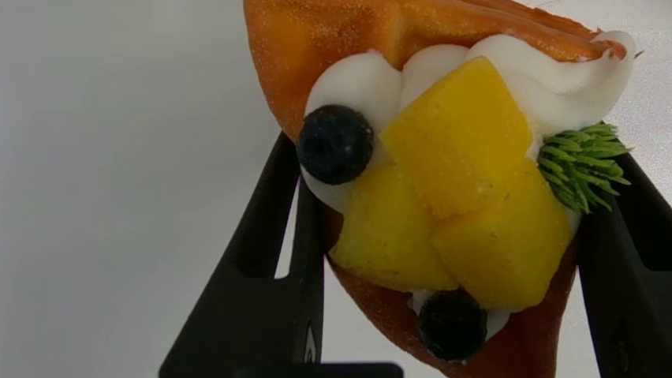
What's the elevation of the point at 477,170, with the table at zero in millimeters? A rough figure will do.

97 mm.

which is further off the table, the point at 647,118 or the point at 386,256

The point at 386,256.

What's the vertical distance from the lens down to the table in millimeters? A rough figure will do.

181 mm.

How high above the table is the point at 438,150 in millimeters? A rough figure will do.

97 mm.

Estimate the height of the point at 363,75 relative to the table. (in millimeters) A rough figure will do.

84 mm.

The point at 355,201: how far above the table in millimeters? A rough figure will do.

88 mm.

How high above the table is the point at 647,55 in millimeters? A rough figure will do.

0 mm.

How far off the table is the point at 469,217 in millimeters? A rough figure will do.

97 mm.

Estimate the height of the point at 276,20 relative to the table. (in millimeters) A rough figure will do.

73 mm.

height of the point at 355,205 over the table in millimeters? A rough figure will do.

88 mm.

